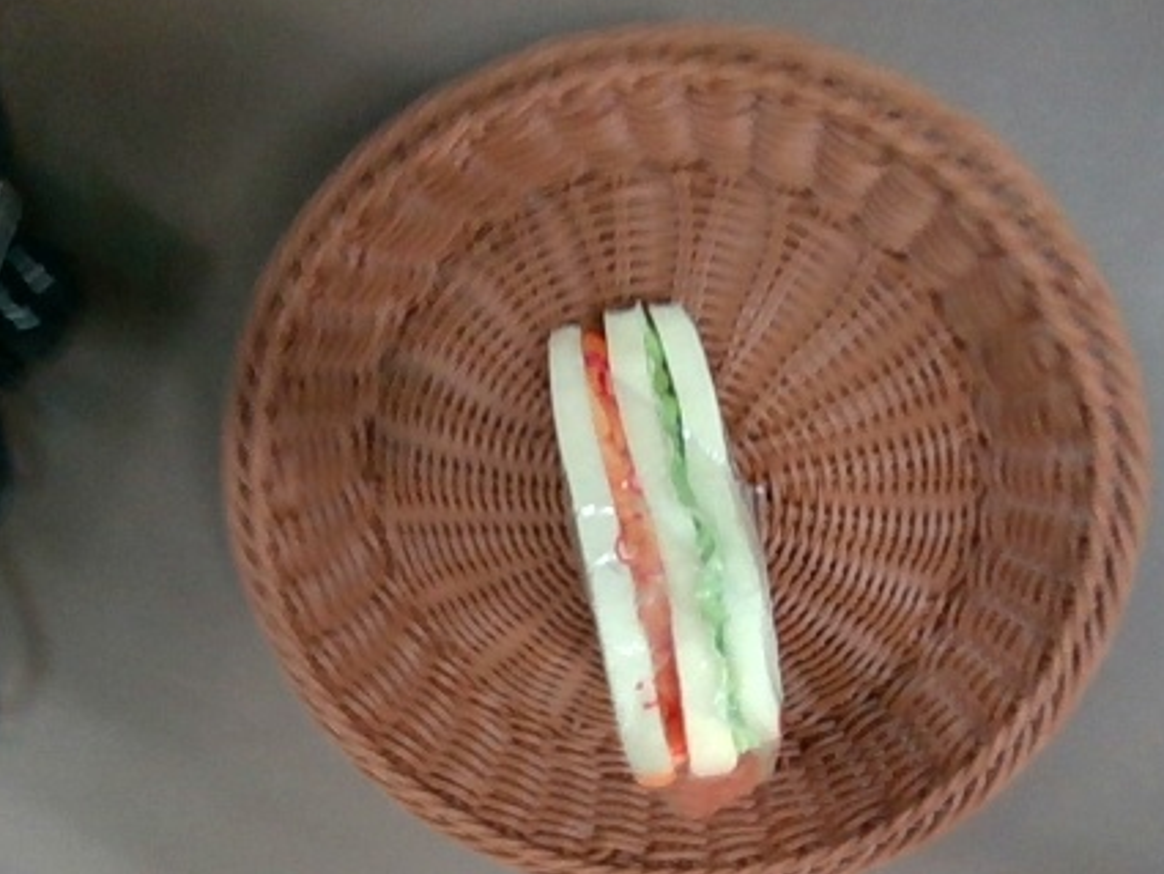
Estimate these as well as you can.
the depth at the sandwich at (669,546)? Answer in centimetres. 32cm
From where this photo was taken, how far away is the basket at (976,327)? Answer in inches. 13in
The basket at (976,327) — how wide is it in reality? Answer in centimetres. 29cm
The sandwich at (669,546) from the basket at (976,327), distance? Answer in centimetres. 13cm
